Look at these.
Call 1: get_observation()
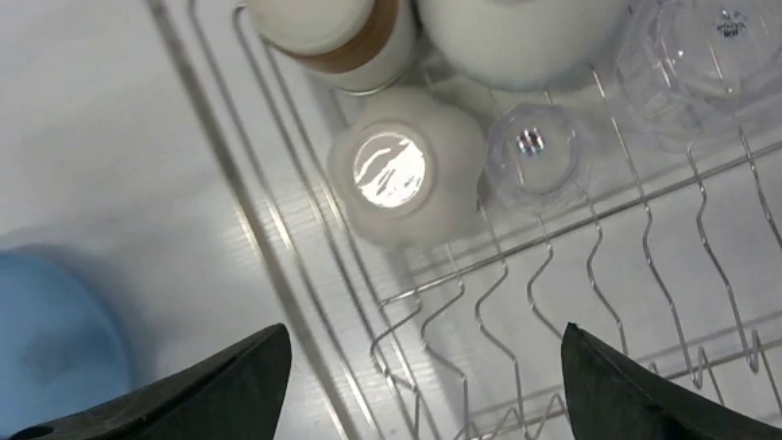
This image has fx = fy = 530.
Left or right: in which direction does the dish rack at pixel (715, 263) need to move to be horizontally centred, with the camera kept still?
Left.

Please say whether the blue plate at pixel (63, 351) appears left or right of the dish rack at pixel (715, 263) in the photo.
Left.

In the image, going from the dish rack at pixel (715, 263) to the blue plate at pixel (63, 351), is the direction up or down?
Down.

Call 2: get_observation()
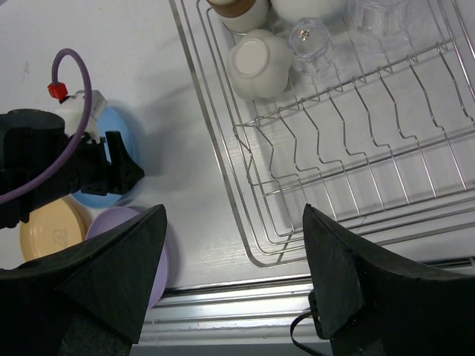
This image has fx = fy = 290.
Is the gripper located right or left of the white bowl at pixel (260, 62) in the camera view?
Left.

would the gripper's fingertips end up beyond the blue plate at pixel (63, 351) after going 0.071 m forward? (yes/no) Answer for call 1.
No.

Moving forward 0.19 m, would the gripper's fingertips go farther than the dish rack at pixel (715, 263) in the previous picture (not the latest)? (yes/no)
Yes.

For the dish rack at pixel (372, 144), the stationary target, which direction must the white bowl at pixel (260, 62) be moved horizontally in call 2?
Right.

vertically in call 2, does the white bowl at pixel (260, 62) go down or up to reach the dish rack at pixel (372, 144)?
Down.

